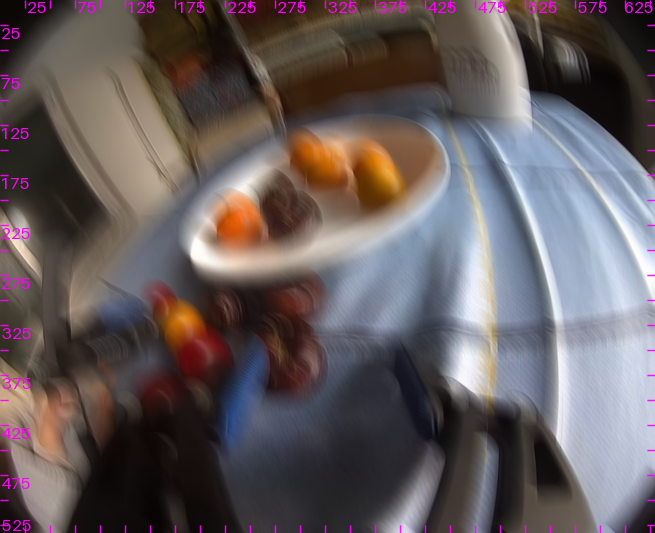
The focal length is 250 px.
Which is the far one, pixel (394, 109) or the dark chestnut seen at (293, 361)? Pixel (394, 109).
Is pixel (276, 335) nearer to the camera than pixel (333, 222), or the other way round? Pixel (276, 335).
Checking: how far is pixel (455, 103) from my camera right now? 28.3 cm.
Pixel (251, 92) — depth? 103.8 cm.
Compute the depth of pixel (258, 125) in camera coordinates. 105.2 cm.
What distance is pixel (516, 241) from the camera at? 13.6 cm.
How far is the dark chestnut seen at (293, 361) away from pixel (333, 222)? 11.9 cm.
